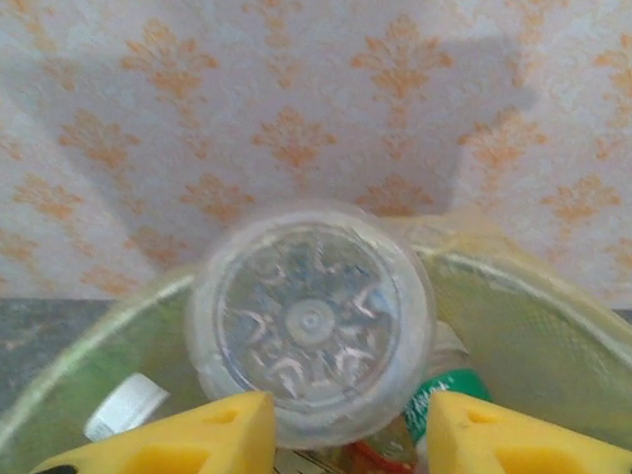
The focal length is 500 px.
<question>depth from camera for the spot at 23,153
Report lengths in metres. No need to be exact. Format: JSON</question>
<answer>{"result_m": 0.38}</answer>
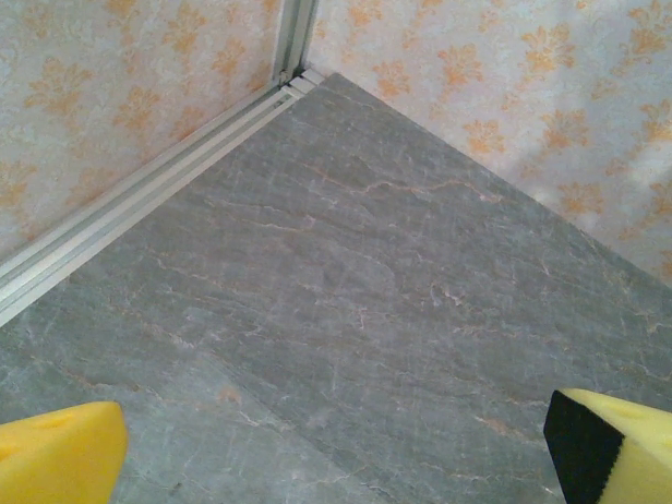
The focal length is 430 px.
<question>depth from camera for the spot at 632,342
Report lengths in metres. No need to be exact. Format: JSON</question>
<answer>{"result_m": 0.48}</answer>
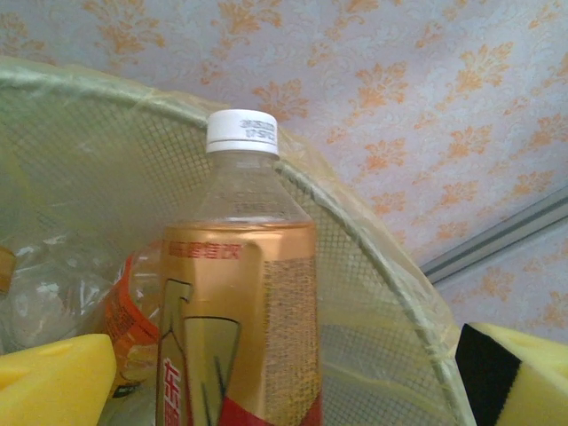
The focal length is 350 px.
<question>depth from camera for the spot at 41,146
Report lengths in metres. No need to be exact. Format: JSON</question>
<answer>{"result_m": 0.14}</answer>
